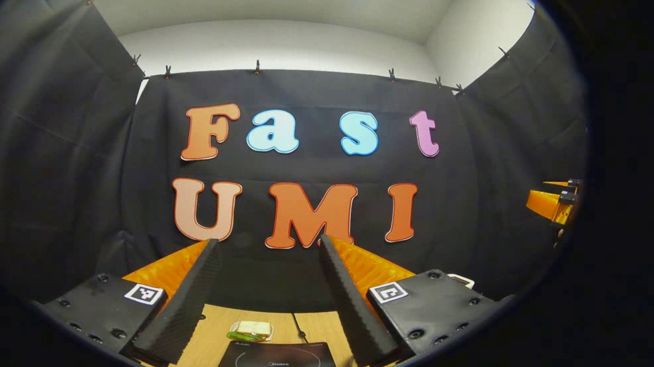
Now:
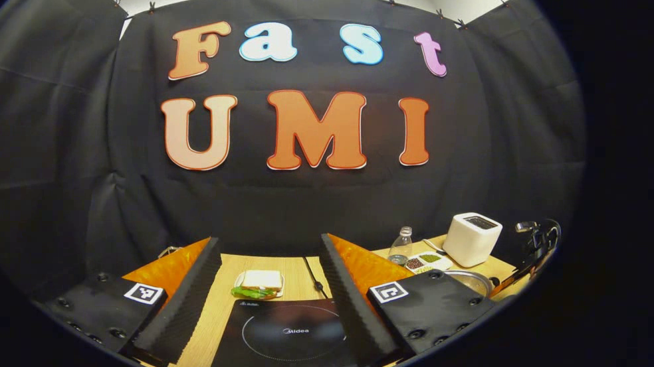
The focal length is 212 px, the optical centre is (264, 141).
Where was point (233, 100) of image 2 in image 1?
[238, 188]
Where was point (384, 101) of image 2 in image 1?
[374, 190]
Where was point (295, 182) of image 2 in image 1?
[289, 258]
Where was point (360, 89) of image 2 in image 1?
[353, 181]
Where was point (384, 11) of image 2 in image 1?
[383, 92]
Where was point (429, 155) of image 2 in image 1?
[413, 231]
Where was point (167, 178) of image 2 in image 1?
[173, 243]
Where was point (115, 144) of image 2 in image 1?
[127, 207]
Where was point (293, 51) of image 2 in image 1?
[295, 143]
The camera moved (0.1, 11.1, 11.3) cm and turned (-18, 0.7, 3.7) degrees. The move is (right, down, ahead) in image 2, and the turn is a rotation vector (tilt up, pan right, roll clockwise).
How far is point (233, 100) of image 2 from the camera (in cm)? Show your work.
Match in image 1: (238, 188)
Lens distortion: too large to triangulate
Depth ≈ 74.8 cm
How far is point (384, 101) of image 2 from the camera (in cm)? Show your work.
Match in image 1: (374, 190)
Lens distortion: too large to triangulate
Depth ≈ 67.8 cm
